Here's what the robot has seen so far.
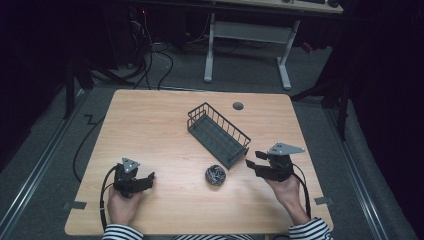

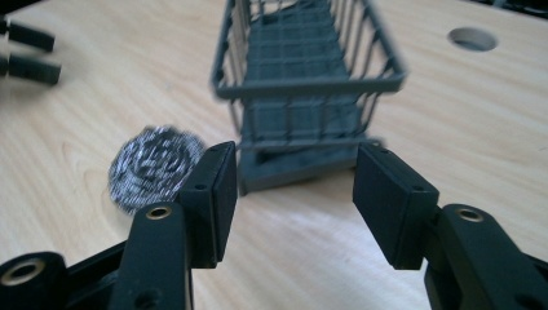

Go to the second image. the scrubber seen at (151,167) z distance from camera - 0.183 meters
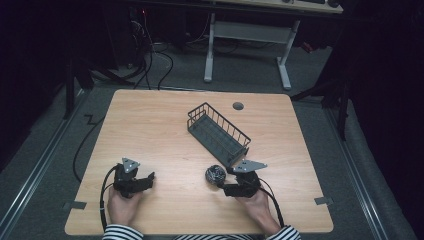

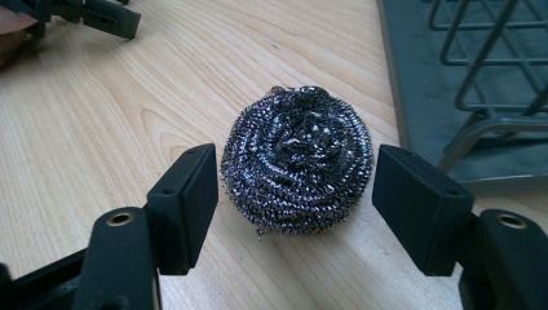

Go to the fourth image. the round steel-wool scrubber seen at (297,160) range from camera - 0.097 meters
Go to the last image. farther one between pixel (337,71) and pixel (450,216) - pixel (337,71)
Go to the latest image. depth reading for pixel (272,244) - 0.129 meters
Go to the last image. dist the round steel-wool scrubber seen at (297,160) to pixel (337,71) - 0.117 meters
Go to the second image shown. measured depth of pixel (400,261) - 0.078 meters
